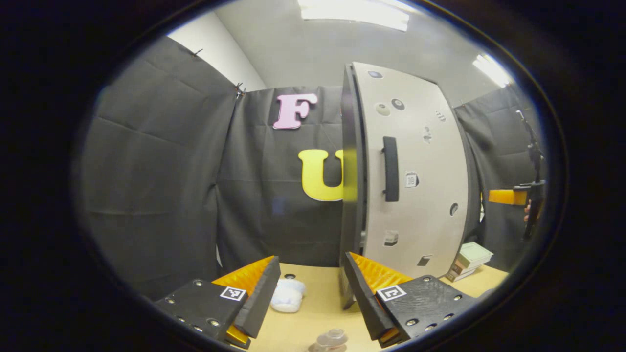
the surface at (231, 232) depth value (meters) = 0.84
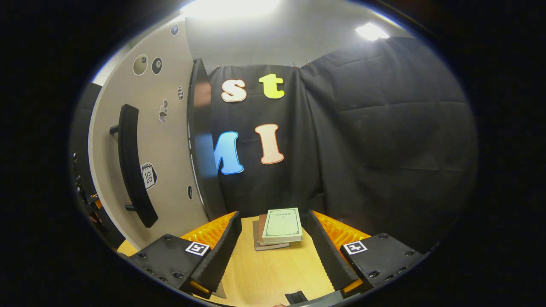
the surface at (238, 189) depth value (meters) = 0.88
